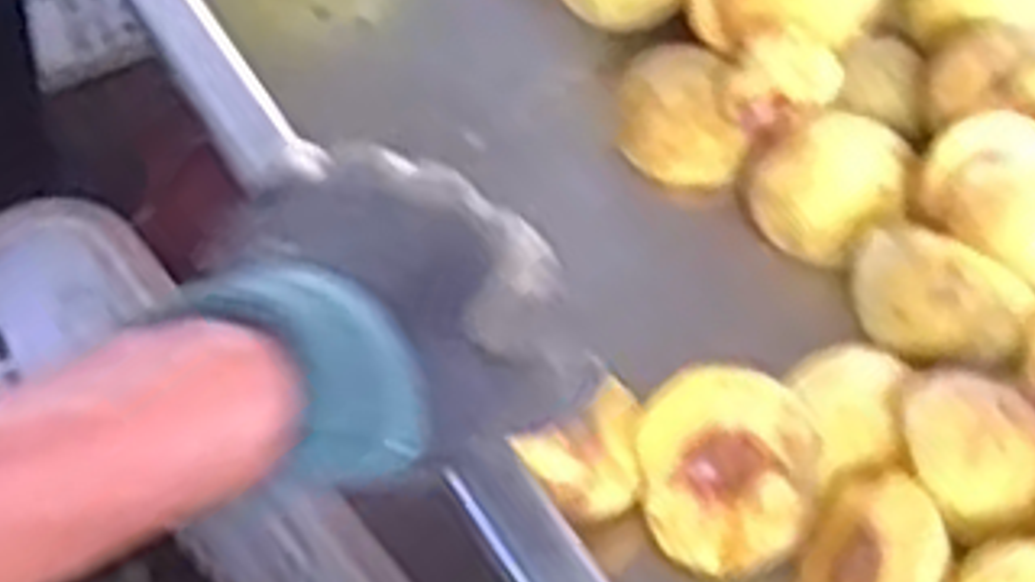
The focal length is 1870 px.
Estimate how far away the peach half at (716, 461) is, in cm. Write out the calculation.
Edge pixels: (727, 365), (727, 581)
True size ~ 6.9 cm
Size in the image = 581 - 365 = 216 px
Depth = focal length * true size / size in the image = 1870 * 6.9 / 216 = 59.7 cm
